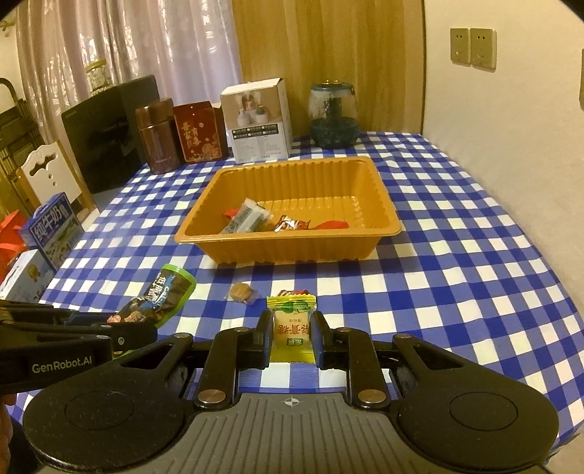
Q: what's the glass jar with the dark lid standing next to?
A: a white box with a picture on it
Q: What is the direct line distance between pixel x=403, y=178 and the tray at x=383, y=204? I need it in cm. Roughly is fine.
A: Approximately 22 cm.
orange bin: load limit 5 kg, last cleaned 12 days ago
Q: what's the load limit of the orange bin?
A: 5 kg
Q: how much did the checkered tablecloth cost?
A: can't tell from the photo
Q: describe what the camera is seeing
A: A black gripper holds a small yellow and green packet over a table with a checkered cloth, with an orange bin of packets, some loose packets, boxes and jars around it.
